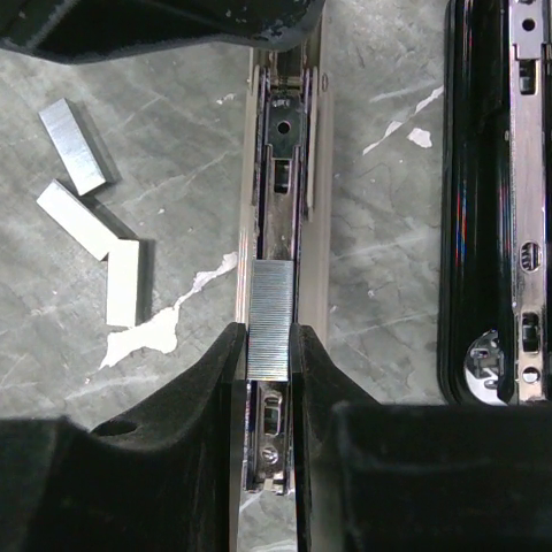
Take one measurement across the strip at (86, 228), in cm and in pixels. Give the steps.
Physical size ~ 3.5 cm
Edge pixels: (45, 189), (109, 250)
Size in the image = sqrt((109 - 45)**2 + (250 - 189)**2) = 88 px
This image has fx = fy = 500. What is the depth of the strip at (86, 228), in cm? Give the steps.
Distance = focal length * physical size / size in the image = 500 * 3.5 / 88 = 19.9 cm
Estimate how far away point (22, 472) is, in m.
0.032
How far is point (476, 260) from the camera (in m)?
0.173
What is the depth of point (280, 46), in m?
0.129
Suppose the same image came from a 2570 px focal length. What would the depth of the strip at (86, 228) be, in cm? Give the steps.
Distance = focal length * physical size / size in the image = 2570 * 3.5 / 88 = 102.2 cm
